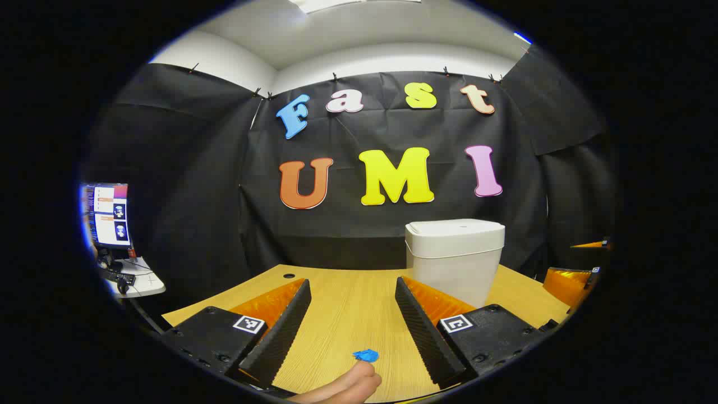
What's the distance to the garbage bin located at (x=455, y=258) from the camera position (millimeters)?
251 mm

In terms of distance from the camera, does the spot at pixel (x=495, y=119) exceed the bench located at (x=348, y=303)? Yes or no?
yes

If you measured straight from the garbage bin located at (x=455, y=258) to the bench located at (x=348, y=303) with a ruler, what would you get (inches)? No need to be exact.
14 in

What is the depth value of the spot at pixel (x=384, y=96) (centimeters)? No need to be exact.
83 cm

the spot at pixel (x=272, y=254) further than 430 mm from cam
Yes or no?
yes

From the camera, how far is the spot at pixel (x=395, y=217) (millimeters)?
749 mm

